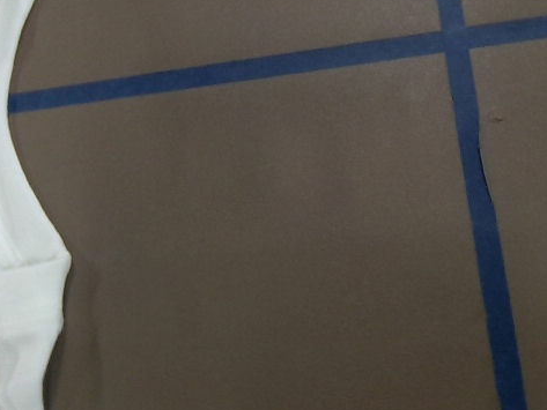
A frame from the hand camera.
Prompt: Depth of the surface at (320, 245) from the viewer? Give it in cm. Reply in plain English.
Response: The estimated depth of the surface at (320, 245) from the camera is 21.2 cm.

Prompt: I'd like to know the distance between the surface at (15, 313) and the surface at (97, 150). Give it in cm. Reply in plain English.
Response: Taking depth into account, the surface at (15, 313) and the surface at (97, 150) are 7.4 cm apart.

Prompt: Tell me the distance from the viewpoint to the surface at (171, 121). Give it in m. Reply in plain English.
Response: In this image, the depth of the surface at (171, 121) is roughly 0.235 m.

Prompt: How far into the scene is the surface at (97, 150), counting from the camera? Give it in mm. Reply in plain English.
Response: Measured from the camera, the surface at (97, 150) is 239 mm away.

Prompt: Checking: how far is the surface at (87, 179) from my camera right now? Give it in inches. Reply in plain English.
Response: In this image, the depth of the surface at (87, 179) is roughly 9.3 in.

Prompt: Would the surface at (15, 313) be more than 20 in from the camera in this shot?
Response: no

